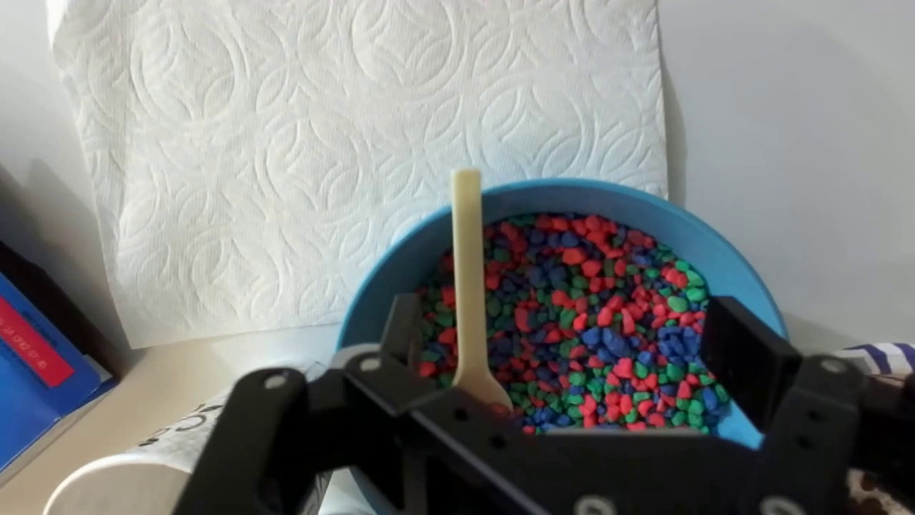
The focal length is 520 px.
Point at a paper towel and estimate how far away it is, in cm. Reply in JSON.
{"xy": [322, 144], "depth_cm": 25.1}
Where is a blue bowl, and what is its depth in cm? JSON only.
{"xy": [686, 229], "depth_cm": 18.9}
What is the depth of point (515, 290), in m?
0.23
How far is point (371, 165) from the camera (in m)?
0.25
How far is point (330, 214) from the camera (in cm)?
25.7
